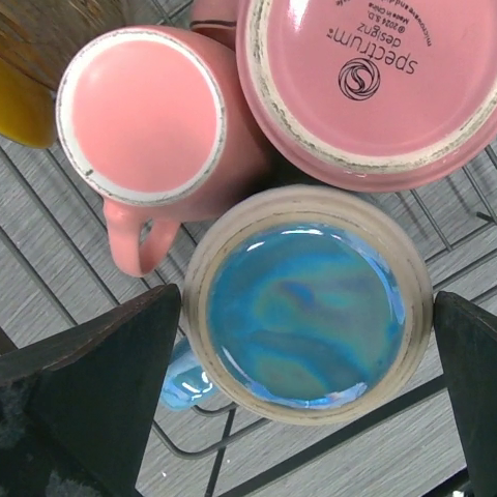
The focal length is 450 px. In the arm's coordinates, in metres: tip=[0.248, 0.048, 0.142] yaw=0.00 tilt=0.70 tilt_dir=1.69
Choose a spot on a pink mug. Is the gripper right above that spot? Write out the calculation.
Pink mug: at (165, 142)
Spot straight below the gripper: (303, 300)
Error right in the picture ≈ -0.046 m
Error up in the picture ≈ 0.051 m
Picture right, in the arm's axes = (cos(yaw), sin(yaw)) = (cos(0.00), sin(0.00)) = (1.000, 0.000)
Picture up, in the arm's axes = (-sin(yaw), cos(yaw)) = (0.000, 1.000)
Move = error right · picture right + error up · picture up = -0.046 · (1.000, 0.000) + 0.051 · (0.000, 1.000) = (-0.046, 0.051) m
Goal = tip + move = (0.248, 0.048) + (-0.046, 0.051) = (0.202, 0.099) m
Length of the move = √((-0.046)² + 0.051²) = 0.069 m
Lined up (within 0.02 m)? 0.069 ≥ 0.02, so no
